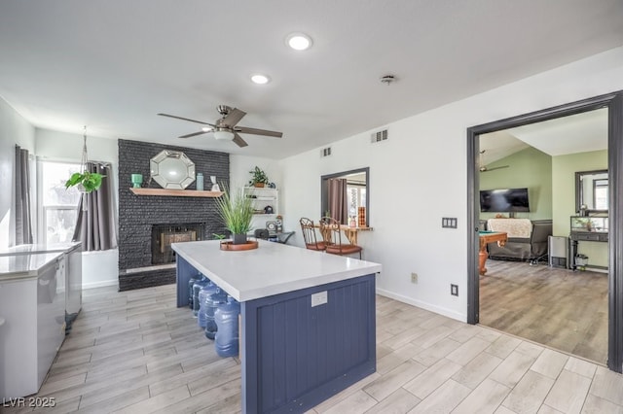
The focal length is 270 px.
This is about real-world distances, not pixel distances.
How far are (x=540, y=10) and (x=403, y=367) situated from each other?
257 cm

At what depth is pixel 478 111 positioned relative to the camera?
2.82 meters

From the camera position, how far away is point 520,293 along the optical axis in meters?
3.85

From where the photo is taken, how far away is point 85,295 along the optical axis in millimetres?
3957

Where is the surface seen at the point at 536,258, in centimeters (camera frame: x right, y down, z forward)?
(502, 114, 599)

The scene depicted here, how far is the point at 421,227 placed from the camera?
336 centimetres

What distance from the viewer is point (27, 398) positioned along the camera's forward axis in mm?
1781

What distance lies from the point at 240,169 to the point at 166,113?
259 cm

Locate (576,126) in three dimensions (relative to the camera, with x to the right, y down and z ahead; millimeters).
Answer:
(4362, -1320, 4422)

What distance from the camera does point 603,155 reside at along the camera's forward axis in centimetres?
531

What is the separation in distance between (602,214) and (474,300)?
4.71 meters

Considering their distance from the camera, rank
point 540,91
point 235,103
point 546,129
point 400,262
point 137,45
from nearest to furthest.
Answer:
1. point 137,45
2. point 540,91
3. point 235,103
4. point 400,262
5. point 546,129

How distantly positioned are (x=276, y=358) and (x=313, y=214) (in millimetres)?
3923

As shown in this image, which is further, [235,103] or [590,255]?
[590,255]

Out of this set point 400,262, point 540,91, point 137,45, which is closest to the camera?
point 137,45

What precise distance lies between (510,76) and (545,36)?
23.1 inches

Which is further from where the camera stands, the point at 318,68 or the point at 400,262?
the point at 400,262

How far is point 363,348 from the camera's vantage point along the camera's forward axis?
1.93m

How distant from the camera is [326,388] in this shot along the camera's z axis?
1.72 metres

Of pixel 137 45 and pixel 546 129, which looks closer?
pixel 137 45

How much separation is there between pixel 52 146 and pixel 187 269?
302cm

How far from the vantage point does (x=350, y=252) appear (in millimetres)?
3859

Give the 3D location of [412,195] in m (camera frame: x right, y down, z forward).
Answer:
(1.30, -0.14, 3.47)
